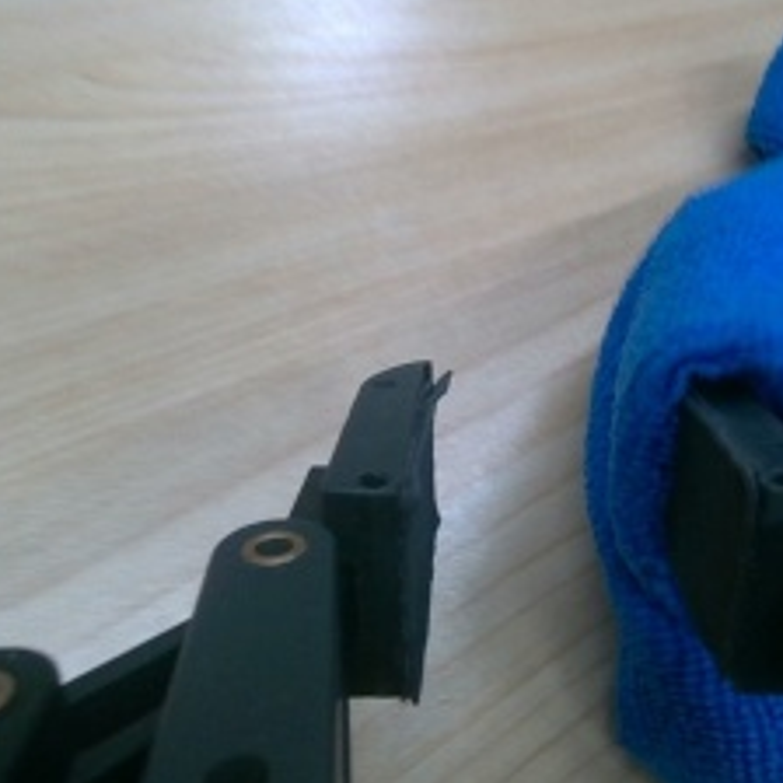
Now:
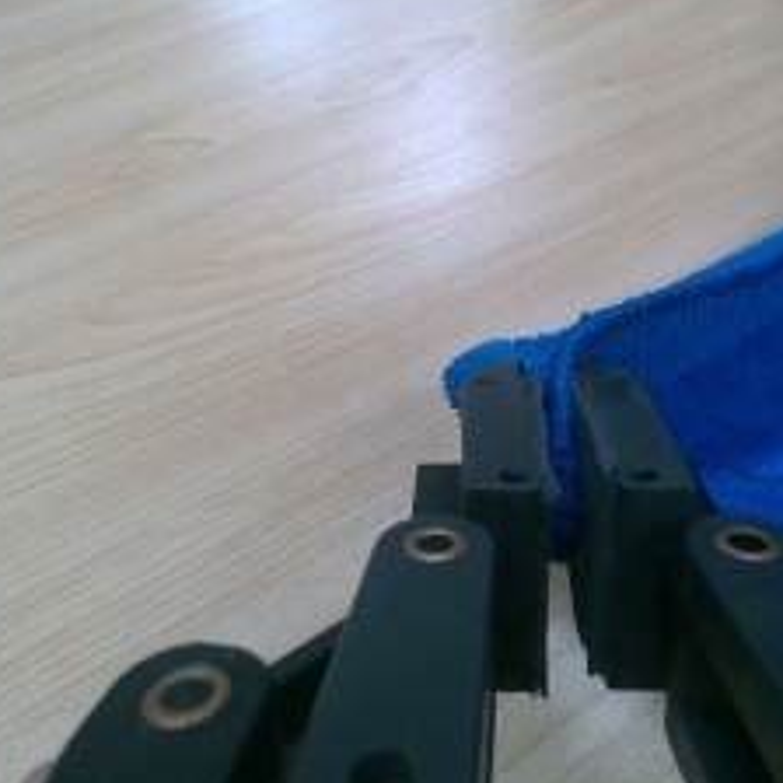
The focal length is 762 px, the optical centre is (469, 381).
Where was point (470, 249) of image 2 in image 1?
[485, 98]
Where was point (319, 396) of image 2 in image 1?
[336, 205]
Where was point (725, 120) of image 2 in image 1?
[718, 37]
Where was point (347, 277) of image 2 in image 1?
[364, 96]
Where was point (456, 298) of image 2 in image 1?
[470, 141]
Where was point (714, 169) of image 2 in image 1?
[707, 79]
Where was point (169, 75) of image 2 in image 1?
out of view
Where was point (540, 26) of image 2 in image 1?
out of view
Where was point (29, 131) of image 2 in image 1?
out of view
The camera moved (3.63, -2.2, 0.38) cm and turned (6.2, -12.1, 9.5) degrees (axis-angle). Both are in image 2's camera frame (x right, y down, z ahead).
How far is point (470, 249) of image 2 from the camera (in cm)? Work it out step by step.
Match in image 1: (485, 98)
Lens distortion: small
Corrected for the turn = (485, 98) rotated by (-6.2, 12.1, -9.5) degrees = (605, 172)
Disparity in x = 605 - 470 = 135 px
Pixels from centre = 605 - 469 = 136 px
Depth = (focal length × move right - pixels from centre × move ahead) / disparity = (762 × 3.63 - 136 × 0.38) / 135 = (2766.06 - 51.68) / 135 = 2714.38 / 135 = 20.1 cm
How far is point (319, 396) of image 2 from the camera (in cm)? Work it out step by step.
Match in image 1: (336, 205)
Lens distortion: small
Corrected for the turn = (336, 205) rotated by (-6.2, 12.1, -9.5) degrees = (479, 303)
Disparity in x = 479 - 319 = 160 px
Pixels from centre = 479 - 469 = 10 px
Depth = (focal length × move right - pixels from centre × move ahead) / disparity = (762 × 3.63 - 10 × 0.38) / 160 = (2766.06 - 3.8) / 160 = 2762.26 / 160 = 17.3 cm
